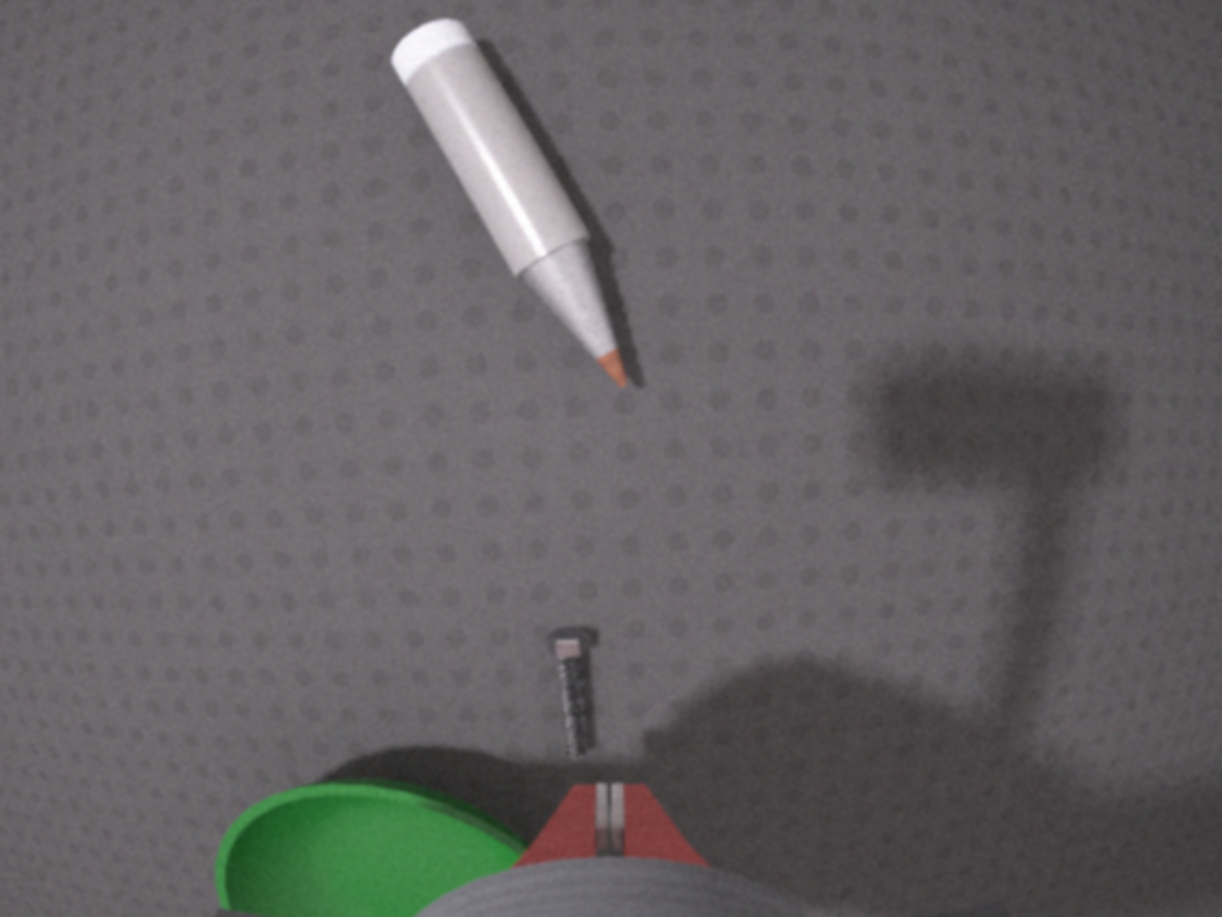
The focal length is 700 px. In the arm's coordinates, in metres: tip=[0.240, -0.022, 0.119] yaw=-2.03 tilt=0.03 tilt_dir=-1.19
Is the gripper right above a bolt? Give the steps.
Bolt: at (572, 684)
Going straight down, the gripper lands at: (606, 714)
Error right in the image ≈ -0.008 m
Error up in the image ≈ 0.013 m
Image right, in the arm's axes = (cos(yaw), sin(yaw)) = (cos(-2.03), sin(-2.03)) = (-0.443, -0.896)
Image up, in the arm's axes = (-sin(yaw), cos(yaw)) = (0.896, -0.443)
Move = error right × image right + error up × image up = -0.008 × (-0.443, -0.896) + 0.013 × (0.896, -0.443) = (0.015, 0.001) m
Target = tip + move = (0.240, -0.022) + (0.015, 0.001) = (0.255, -0.021) m
Distance to move = √(0.015² + 0.001²) = 0.015 m
Lined up (within 0.02 m)? 0.015 < 0.02, so yes
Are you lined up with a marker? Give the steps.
Marker: at (507, 180)
Going straight down, the gripper lands at: (606, 714)
Error right in the image ≈ -0.019 m
Error up in the image ≈ 0.129 m
Image right, in the arm's axes = (cos(yaw), sin(yaw)) = (cos(-2.03), sin(-2.03)) = (-0.443, -0.896)
Image up, in the arm's axes = (-sin(yaw), cos(yaw)) = (0.896, -0.443)
Move = error right × image right + error up × image up = -0.019 × (-0.443, -0.896) + 0.129 × (0.896, -0.443) = (0.124, -0.040) m
Target = tip + move = (0.240, -0.022) + (0.124, -0.040) = (0.364, -0.062) m
Distance to move = √(0.124² + (-0.040)²) = 0.130 m
Lined up (within 0.02 m)? 0.130 ≥ 0.02, so no
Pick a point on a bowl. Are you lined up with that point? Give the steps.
Bowl: at (357, 859)
Going straight down, the gripper lands at: (606, 714)
Error right in the image ≈ -0.076 m
Error up in the image ≈ -0.051 m
Image right, in the arm's axes = (cos(yaw), sin(yaw)) = (cos(-2.03), sin(-2.03)) = (-0.443, -0.896)
Image up, in the arm's axes = (-sin(yaw), cos(yaw)) = (0.896, -0.443)
Move = error right × image right + error up × image up = -0.076 × (-0.443, -0.896) + (-0.051) × (0.896, -0.443) = (-0.012, 0.091) m
Target = tip + move = (0.240, -0.022) + (-0.012, 0.091) = (0.228, 0.069) m
Distance to move = √((-0.012)² + 0.091²) = 0.092 m
Lined up (within 0.02 m)? 0.092 ≥ 0.02, so no
